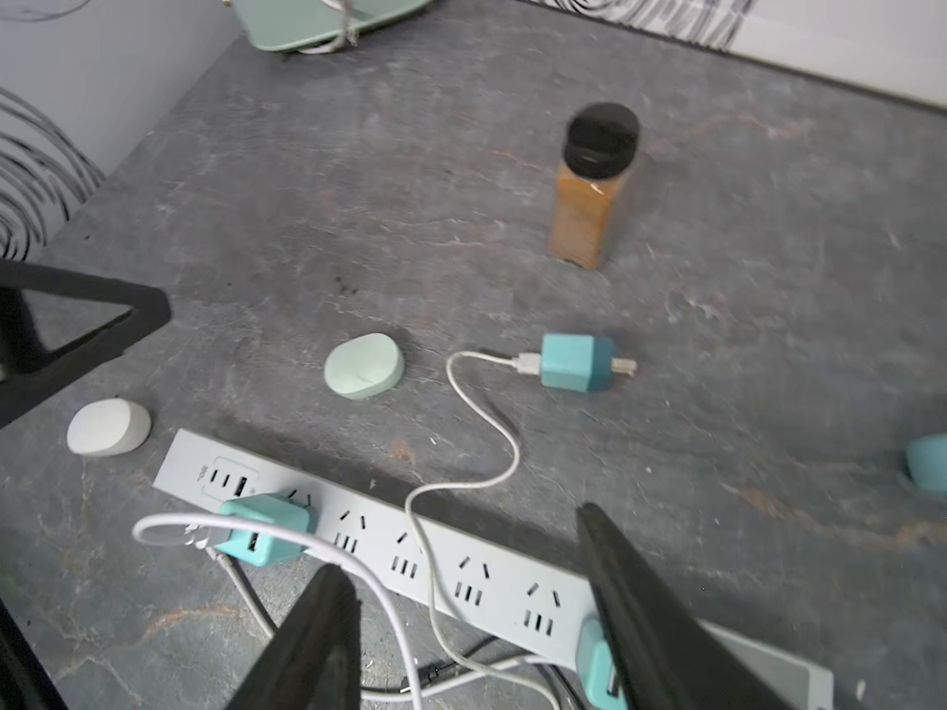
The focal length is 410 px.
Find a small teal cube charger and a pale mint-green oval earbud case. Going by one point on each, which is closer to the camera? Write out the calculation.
Small teal cube charger: pixel (576, 362), depth: about 29.1 cm
Pale mint-green oval earbud case: pixel (364, 366), depth: about 32.9 cm
Comparison: 29.1 < 32.9
Answer: small teal cube charger
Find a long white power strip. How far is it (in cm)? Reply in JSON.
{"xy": [394, 542], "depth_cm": 26.5}
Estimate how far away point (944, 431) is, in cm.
29.5
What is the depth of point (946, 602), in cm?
25.7
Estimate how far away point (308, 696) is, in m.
0.063
